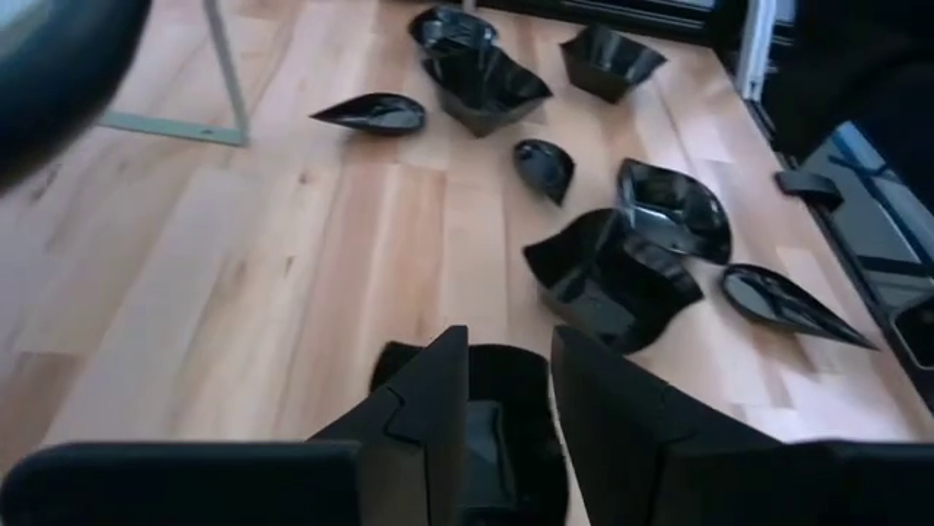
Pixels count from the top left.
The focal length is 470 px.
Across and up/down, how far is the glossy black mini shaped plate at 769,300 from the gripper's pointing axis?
right 195 millimeters; down 75 millimeters
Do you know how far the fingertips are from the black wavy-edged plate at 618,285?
226 millimeters
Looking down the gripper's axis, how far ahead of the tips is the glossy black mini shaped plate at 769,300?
199 millimeters
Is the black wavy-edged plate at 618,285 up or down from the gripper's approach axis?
down
